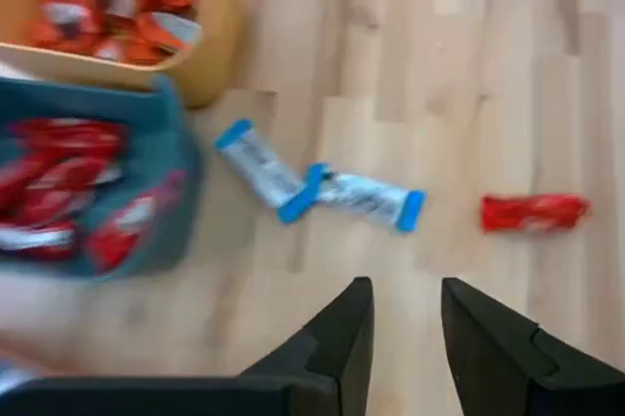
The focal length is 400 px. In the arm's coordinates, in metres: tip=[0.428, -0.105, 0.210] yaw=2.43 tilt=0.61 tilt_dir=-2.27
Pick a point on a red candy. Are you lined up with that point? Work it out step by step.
Red candy: at (542, 212)
Spot straight below the gripper: (389, 317)
Offset right in the picture ≈ 0.117 m
Offset up in the picture ≈ 0.077 m
Picture right, in the arm's axes = (cos(yaw), sin(yaw)) = (cos(2.43), sin(2.43)) = (-0.757, 0.653)
Picture up, in the arm's axes = (-sin(yaw), cos(yaw)) = (-0.653, -0.757)
Move = offset right × picture right + offset up × picture up = 0.117 × (-0.757, 0.653) + 0.077 × (-0.653, -0.757) = (-0.139, 0.018) m
New position = tip + move = (0.428, -0.105) + (-0.139, 0.018) = (0.289, -0.087) m
Distance to move = √((-0.139)² + 0.018²) = 0.140 m
Lined up (within 0.02 m)? 0.140 ≥ 0.02, so no
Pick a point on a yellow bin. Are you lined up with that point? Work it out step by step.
Yellow bin: at (198, 66)
Spot straight below the gripper: (389, 317)
Offset right in the picture ≈ -0.139 m
Offset up in the picture ≈ 0.178 m
Picture right, in the arm's axes = (cos(yaw), sin(yaw)) = (cos(2.43), sin(2.43)) = (-0.757, 0.653)
Picture up, in the arm's axes = (-sin(yaw), cos(yaw)) = (-0.653, -0.757)
Move = offset right × picture right + offset up × picture up = -0.139 × (-0.757, 0.653) + 0.178 × (-0.653, -0.757) = (-0.011, -0.226) m
New position = tip + move = (0.428, -0.105) + (-0.011, -0.226) = (0.417, -0.331) m
Distance to move = √((-0.011)² + (-0.226)²) = 0.226 m
Lined up (within 0.02 m)? 0.226 ≥ 0.02, so no
